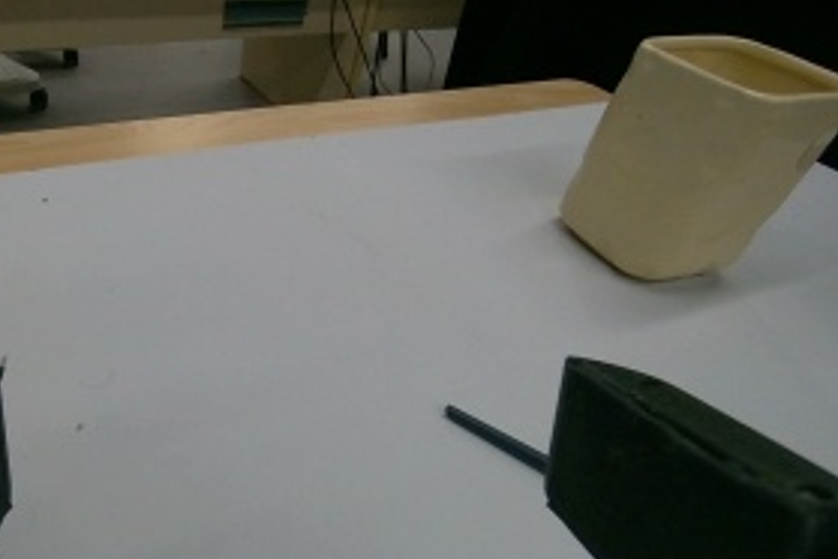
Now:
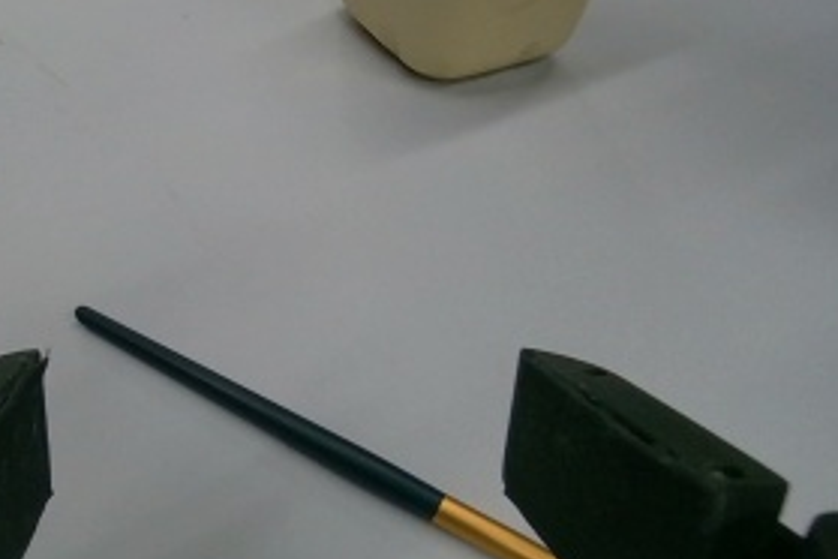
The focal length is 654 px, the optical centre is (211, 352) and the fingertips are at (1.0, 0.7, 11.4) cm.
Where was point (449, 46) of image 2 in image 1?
[660, 254]
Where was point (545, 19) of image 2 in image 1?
[723, 247]
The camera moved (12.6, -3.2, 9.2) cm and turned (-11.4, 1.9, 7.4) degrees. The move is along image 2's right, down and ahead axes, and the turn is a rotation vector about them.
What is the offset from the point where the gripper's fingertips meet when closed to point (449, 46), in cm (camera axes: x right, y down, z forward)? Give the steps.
Match in image 1: (660, 254)
Lens distortion: small
With the camera's turn undone = (660, 254) rotated by (11.4, -1.9, -7.4) degrees = (629, 60)
Disparity in x = 629 − 449 = 180 px
Pixels from centre = 629 − 211 = 418 px
Depth = (focal length × move right − pixels from centre × move ahead) ÷ disparity = (654 × 12.6 − 418 × 9.2) ÷ 180 = (8240.4 − 3845.6) ÷ 180 = 4394.8 ÷ 180 = 24.4 cm
Right of the camera = (x − centre x) × depth ÷ focal length = (449 − 211) × 24.4 ÷ 654 = 8.9 cm
Down from the camera = (y − centre y) × depth ÷ focal length = (46 − 352) × 24.4 ÷ 654 = -11.4 cm
Offset = (right, down, depth) − fingertips = (8.9, -11.4, 24.4) − (1.0, 0.7, 11.4) = (7.9, -12.1, 13.0) cm
Would the fingertips close on that exact spot? no
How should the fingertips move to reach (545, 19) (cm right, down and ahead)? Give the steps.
Match in image 1: (723, 247)
Lens distortion: small
With the camera's turn undone = (723, 247) rotated by (11.4, -1.9, -7.4) degrees = (693, 44)
Disparity in x = 693 − 545 = 148 px
Pixels from centre = 693 − 211 = 482 px
Depth = (focal length × move right − pixels from centre × move ahead) ÷ disparity = (654 × 12.6 − 482 × 9.2) ÷ 148 = (8240.4 − 4434.4) ÷ 148 = 3806 ÷ 148 = 25.7 cm
Right of the camera ≈ 13.3 cm
Down from the camera ≈ -13.2 cm
Offset = (right, down, depth) − fingertips = (13.3, -13.2, 25.7) − (1.0, 0.7, 11.4) = (12.3, -13.9, 14.3) cm
Would the fingertips close on that exact spot? no
